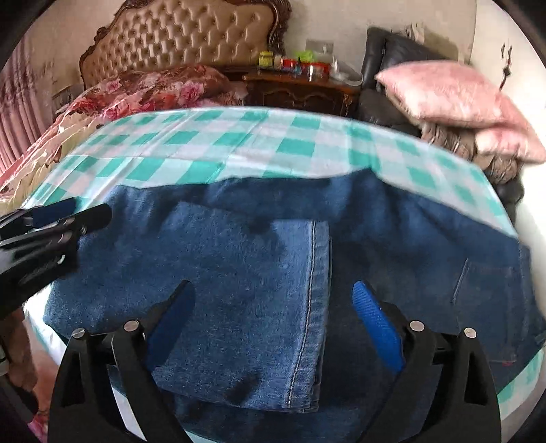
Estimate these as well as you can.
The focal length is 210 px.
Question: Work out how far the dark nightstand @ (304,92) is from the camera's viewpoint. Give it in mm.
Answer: About 880 mm

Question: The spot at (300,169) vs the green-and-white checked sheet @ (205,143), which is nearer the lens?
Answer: The spot at (300,169)

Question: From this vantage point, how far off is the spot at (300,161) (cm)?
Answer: About 30.2 cm

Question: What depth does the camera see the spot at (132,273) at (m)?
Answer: About 0.164 m

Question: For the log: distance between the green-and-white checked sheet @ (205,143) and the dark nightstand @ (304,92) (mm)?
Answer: About 791 mm

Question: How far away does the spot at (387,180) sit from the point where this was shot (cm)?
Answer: About 28.3 cm

